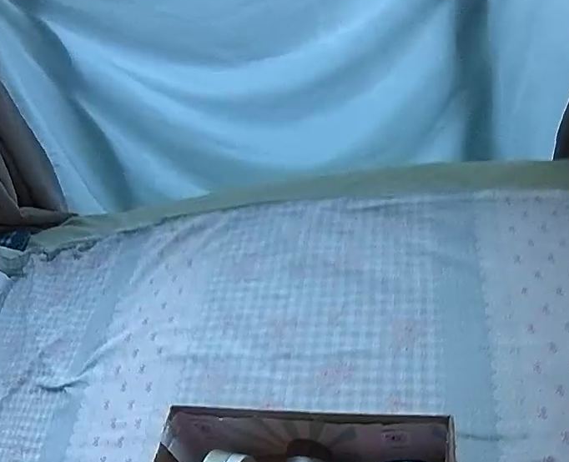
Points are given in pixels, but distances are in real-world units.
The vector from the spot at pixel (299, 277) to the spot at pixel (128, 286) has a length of 33.4 cm.
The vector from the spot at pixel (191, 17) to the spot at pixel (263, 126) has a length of 30.4 cm.
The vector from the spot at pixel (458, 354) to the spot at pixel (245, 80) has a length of 75.6 cm.
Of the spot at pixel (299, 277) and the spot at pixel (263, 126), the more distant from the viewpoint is the spot at pixel (263, 126).
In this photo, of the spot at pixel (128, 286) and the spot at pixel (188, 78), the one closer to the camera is the spot at pixel (128, 286).
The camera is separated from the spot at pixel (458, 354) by 58.7 cm.
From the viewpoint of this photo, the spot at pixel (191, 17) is 101.0 cm away.
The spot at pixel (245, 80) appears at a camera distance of 108.5 cm.
